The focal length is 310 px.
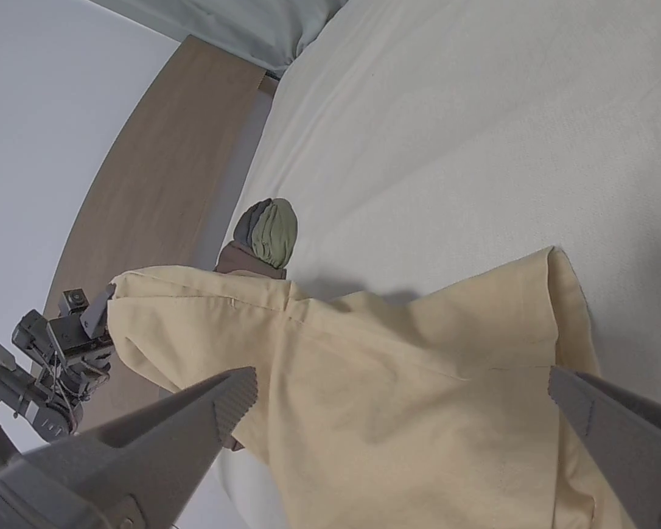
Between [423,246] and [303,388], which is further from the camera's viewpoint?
[423,246]

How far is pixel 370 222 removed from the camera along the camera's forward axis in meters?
0.35

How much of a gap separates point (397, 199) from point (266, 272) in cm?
30.3

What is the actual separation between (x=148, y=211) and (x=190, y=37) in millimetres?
797

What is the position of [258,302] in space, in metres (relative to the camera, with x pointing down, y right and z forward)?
(0.033, -0.061, 0.277)

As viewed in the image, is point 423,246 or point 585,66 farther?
point 423,246

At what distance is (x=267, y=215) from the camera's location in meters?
0.60

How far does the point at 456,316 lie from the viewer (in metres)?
0.18

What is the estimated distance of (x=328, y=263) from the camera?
0.41 m

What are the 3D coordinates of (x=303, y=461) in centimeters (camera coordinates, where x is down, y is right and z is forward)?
(12.2, -2.1, 18.7)

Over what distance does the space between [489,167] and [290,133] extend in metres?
0.67

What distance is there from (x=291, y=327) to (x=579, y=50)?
309 millimetres

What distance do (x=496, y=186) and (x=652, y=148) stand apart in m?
0.11

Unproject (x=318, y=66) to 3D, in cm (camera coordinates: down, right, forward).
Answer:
(-56.2, -5.5, 81.0)

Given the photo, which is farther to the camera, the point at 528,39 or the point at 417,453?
the point at 528,39

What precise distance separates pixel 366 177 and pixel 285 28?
111.4cm

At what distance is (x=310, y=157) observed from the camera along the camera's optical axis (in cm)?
59.0

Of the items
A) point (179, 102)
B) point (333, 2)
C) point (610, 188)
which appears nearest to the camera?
point (610, 188)

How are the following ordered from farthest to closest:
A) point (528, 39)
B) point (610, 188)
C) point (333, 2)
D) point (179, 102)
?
point (179, 102) → point (333, 2) → point (528, 39) → point (610, 188)

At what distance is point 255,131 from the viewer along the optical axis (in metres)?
1.24

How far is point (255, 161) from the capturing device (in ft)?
3.52

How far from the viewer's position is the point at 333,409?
188mm

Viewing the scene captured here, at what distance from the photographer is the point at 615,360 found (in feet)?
0.38
